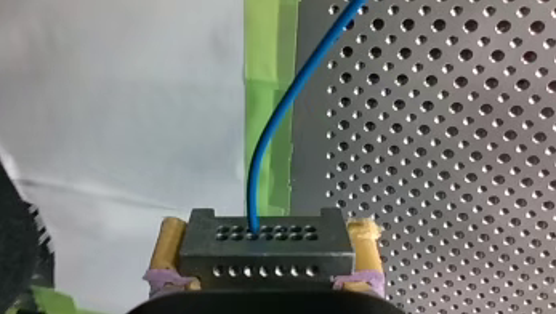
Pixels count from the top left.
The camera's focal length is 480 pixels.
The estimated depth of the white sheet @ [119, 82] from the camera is 42.4 cm.
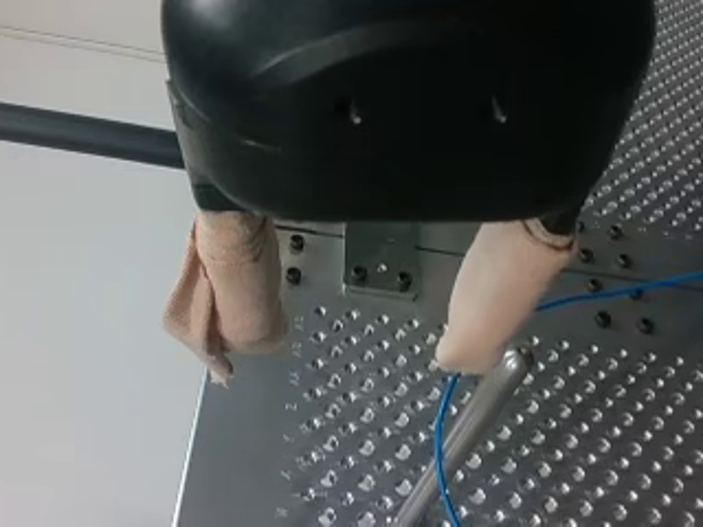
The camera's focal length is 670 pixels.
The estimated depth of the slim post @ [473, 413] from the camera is 24.0 cm.
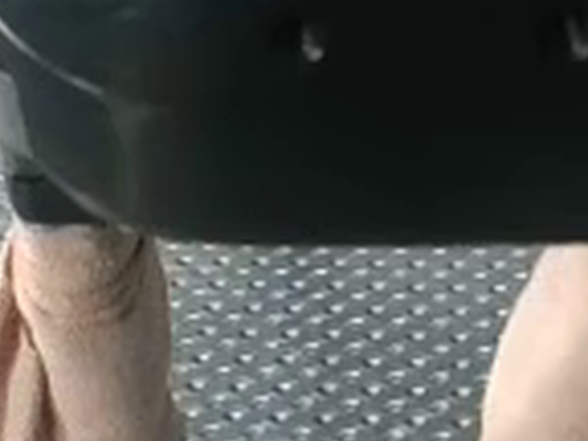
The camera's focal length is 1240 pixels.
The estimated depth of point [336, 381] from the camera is 55.7 cm.
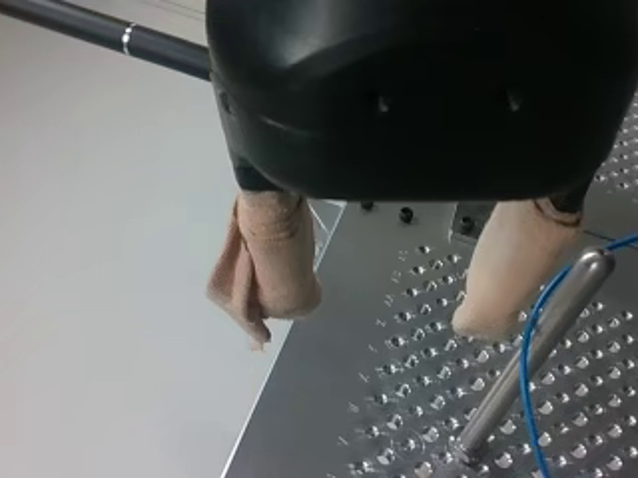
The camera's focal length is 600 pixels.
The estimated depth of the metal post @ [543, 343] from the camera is 22.8 cm.
